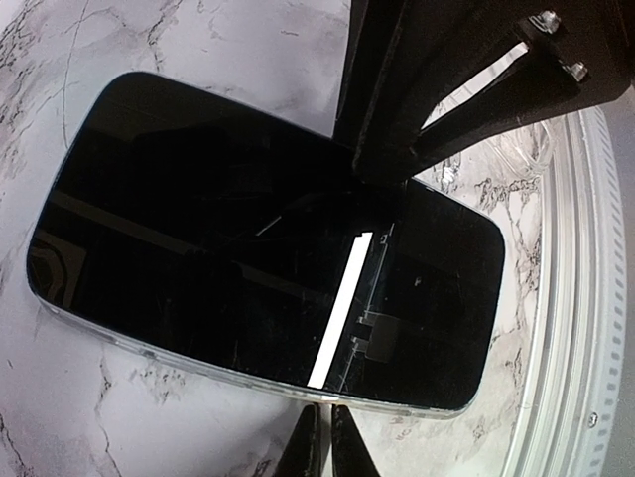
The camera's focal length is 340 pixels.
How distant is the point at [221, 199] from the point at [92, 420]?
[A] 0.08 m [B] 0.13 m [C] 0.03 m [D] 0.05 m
A
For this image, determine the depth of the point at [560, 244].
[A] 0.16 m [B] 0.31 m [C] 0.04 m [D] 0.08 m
A
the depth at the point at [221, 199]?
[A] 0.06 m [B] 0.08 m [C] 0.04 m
B
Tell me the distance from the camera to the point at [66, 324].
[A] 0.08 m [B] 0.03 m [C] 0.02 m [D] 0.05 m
A
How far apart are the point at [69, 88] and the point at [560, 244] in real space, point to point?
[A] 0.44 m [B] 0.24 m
B
